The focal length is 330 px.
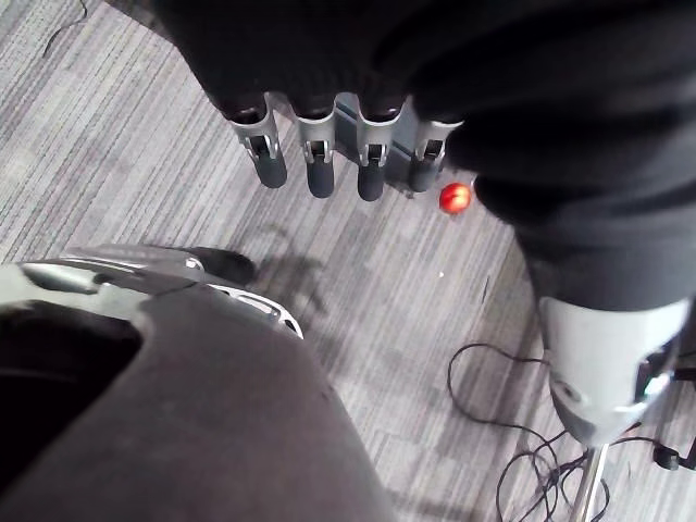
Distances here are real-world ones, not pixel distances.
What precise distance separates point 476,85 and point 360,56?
2.5cm

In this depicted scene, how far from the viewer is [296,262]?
0.60 meters

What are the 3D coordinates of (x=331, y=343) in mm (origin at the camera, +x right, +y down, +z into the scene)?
(-51, 135, 620)

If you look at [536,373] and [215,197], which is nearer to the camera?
[215,197]

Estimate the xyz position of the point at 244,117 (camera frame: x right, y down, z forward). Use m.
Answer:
(-0.041, -0.055, 0.118)

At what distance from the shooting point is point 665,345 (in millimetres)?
82

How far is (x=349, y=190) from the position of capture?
0.63 metres

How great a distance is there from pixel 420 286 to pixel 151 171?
51.7cm

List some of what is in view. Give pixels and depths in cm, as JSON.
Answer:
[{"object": "floor", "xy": [162, 141], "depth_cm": 52.8}]

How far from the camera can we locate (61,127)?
488mm

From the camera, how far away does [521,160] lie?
0.06 meters

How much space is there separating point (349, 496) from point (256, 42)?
140mm

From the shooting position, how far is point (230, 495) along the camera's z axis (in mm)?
87

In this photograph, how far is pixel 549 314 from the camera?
0.09 metres

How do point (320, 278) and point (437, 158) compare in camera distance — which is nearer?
point (437, 158)

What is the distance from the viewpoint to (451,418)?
693 mm

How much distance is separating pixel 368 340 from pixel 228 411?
1.773 ft

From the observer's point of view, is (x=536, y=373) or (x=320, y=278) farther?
(x=536, y=373)
